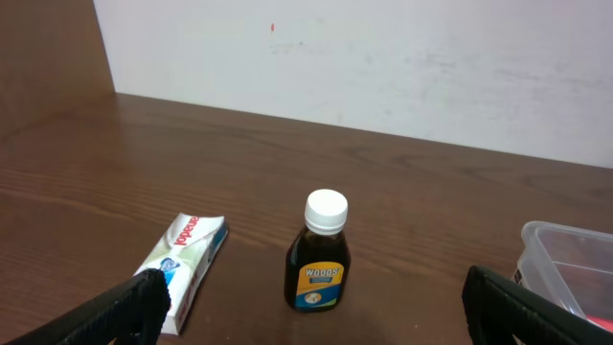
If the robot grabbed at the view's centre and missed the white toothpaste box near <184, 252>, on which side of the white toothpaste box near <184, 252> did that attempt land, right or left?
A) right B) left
A
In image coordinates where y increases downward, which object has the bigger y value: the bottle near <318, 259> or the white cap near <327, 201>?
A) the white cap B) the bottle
B
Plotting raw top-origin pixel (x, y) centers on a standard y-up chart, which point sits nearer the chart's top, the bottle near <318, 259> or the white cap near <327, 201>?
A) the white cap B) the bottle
B
